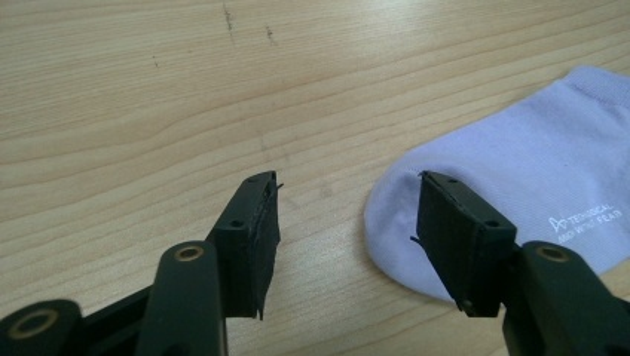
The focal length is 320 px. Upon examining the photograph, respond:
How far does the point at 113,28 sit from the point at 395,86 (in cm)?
16.1

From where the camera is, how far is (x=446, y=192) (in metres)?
0.09

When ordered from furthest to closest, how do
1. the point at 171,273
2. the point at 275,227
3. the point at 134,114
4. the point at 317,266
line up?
the point at 134,114 > the point at 317,266 > the point at 275,227 > the point at 171,273

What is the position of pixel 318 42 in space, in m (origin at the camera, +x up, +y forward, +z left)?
(0.077, 0.182, -0.002)

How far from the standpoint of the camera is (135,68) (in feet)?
0.56

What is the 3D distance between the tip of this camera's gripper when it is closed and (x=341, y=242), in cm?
2.9

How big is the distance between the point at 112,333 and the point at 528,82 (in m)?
0.21

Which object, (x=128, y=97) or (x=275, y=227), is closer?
(x=275, y=227)

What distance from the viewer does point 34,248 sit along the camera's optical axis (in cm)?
12.9

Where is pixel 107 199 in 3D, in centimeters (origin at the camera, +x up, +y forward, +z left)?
(-0.9, 13.8, 9.0)

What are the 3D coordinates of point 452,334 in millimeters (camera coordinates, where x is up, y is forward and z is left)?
(-59, 122, -52)

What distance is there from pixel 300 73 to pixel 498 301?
0.14 metres

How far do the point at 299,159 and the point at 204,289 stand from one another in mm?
99

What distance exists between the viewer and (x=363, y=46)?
0.18 meters

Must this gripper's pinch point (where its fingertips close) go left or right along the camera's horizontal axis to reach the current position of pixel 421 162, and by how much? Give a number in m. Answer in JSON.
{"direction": "right", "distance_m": 0.036}

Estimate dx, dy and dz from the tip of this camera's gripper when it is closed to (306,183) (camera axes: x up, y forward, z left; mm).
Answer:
(5, 32, 13)

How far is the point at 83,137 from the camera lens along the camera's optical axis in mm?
151

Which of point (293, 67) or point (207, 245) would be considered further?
point (293, 67)

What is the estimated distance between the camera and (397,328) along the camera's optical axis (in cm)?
12.2

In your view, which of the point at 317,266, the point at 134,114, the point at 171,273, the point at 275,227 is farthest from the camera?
the point at 134,114

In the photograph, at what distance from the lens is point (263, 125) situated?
157 mm

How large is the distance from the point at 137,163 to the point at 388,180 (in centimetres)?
11.2

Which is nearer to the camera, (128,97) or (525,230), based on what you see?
(525,230)

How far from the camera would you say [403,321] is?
0.12m

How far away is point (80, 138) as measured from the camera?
0.15 meters

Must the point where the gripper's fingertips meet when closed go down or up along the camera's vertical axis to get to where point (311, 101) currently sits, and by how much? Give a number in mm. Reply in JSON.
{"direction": "up", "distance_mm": 47}

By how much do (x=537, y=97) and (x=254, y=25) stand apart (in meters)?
0.16
